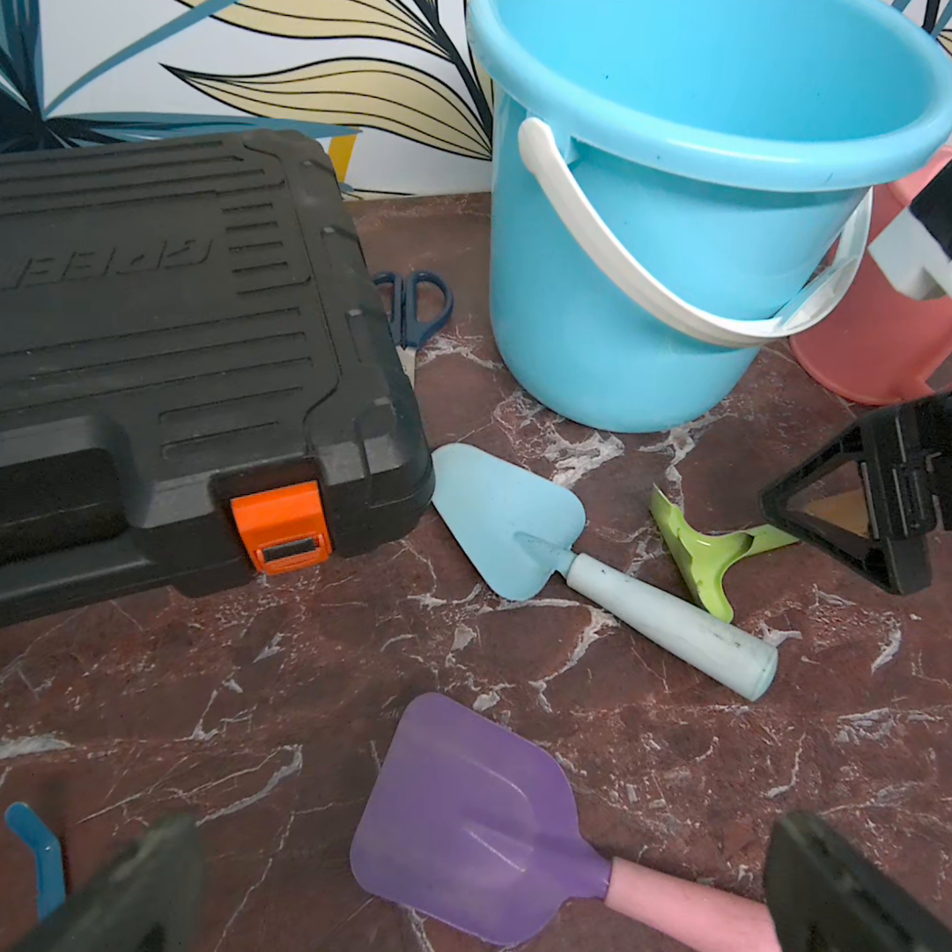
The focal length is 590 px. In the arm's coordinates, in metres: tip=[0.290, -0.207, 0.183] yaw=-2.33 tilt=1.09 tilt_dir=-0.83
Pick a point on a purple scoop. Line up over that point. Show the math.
Purple scoop: pixel (469, 845)
Where the gripper would land: (429, 902)
Offset right in the image ≈ 0.016 m
Offset up in the image ≈ 0.019 m
Image right, in the arm's axes = (cos(yaw), sin(yaw)) = (cos(-2.33), sin(-2.33)) = (-0.688, -0.725)
Image up, in the arm's axes = (-sin(yaw), cos(yaw)) = (0.725, -0.688)
Move = offset right × image right + offset up × image up = 0.016 × (-0.688, -0.725) + 0.019 × (0.725, -0.688) = (0.003, -0.025) m
New position = tip + move = (0.290, -0.207) + (0.003, -0.025) = (0.293, -0.232) m
Length of the move = √(0.003² + (-0.025)²) = 0.025 m
Lined up to begin with (within 0.02 m)? 0.025 ≥ 0.02, so no
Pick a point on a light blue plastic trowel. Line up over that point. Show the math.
Light blue plastic trowel: pixel (511, 515)
Where the gripper would land: (429, 902)
Offset right in the image ≈ 0.038 m
Offset up in the image ≈ 0.172 m
Image right, in the arm's axes = (cos(yaw), sin(yaw)) = (cos(-2.33), sin(-2.33)) = (-0.688, -0.725)
Image up, in the arm's axes = (-sin(yaw), cos(yaw)) = (0.725, -0.688)
Move = offset right × image right + offset up × image up = 0.038 × (-0.688, -0.725) + 0.172 × (0.725, -0.688) = (0.099, -0.146) m
New position = tip + move = (0.290, -0.207) + (0.099, -0.146) = (0.389, -0.353) m
Length of the move = √(0.099² + (-0.146)²) = 0.176 m
Lined up to begin with (within 0.02 m)? 0.176 ≥ 0.02, so no
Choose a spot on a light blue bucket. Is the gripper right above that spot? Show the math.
Light blue bucket: pixel (710, 108)
Where the gripper would land: (429, 902)
Offset right in the image ≈ 0.147 m
Offset up in the image ≈ 0.378 m
Image right, in the arm's axes = (cos(yaw), sin(yaw)) = (cos(-2.33), sin(-2.33)) = (-0.688, -0.725)
Image up, in the arm's axes = (-sin(yaw), cos(yaw)) = (0.725, -0.688)
Move = offset right × image right + offset up × image up = 0.147 × (-0.688, -0.725) + 0.378 × (0.725, -0.688) = (0.173, -0.367) m
New position = tip + move = (0.290, -0.207) + (0.173, -0.367) = (0.463, -0.574) m
Length of the move = √(0.173² + (-0.367)²) = 0.406 m
Lined up (within 0.02 m)? 0.406 ≥ 0.02, so no
